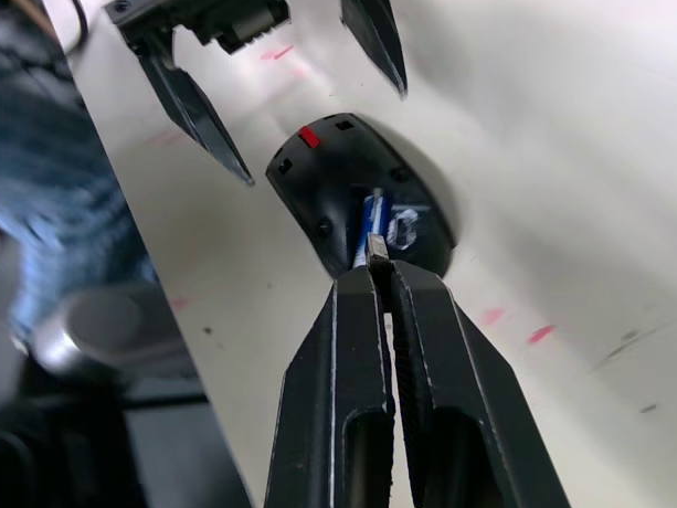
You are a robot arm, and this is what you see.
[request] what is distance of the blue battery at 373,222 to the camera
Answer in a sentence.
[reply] The camera is separated from the blue battery at 373,222 by 185 millimetres.
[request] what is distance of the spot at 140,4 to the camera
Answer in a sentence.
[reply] The camera is separated from the spot at 140,4 by 161 millimetres.
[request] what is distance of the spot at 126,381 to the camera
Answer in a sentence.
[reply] The camera is separated from the spot at 126,381 by 383 millimetres.
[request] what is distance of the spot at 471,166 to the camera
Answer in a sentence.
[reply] The camera is separated from the spot at 471,166 by 211 millimetres.
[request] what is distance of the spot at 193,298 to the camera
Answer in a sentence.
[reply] The camera is separated from the spot at 193,298 by 223 millimetres.
